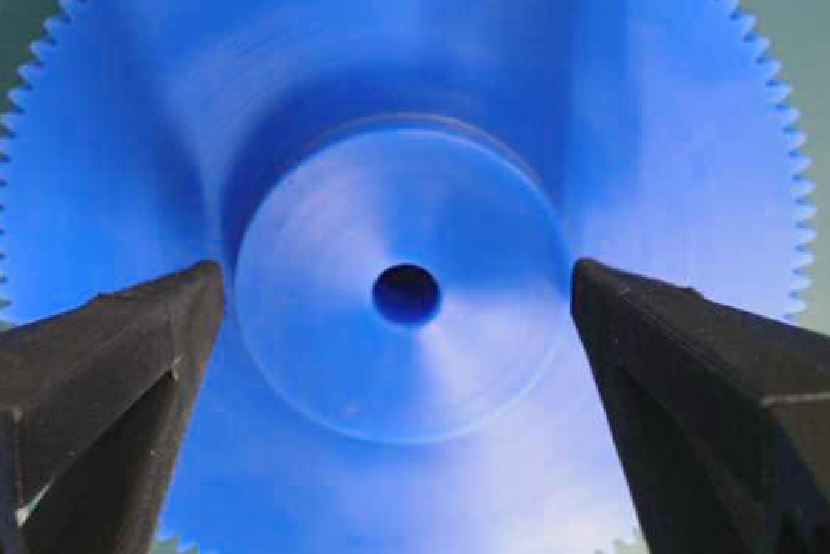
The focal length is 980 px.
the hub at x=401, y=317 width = 1.2 cm.
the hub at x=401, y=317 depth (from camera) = 17.6 cm.
